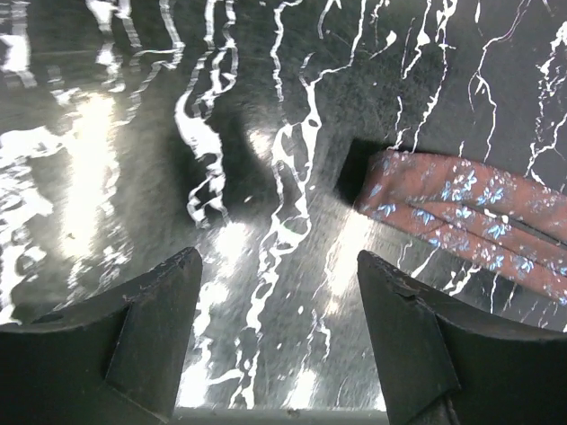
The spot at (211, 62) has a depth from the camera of 17.8 centimeters.
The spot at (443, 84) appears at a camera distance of 21.6 centimeters.
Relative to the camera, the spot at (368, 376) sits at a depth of 26.9 centimeters.
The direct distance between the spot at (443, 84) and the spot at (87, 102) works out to 20.2 centimeters.
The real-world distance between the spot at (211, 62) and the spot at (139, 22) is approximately 3.7 centimeters.
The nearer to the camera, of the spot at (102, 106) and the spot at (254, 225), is the spot at (102, 106).
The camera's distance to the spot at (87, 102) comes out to 16.9 centimeters.
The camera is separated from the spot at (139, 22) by 16.6 centimeters.
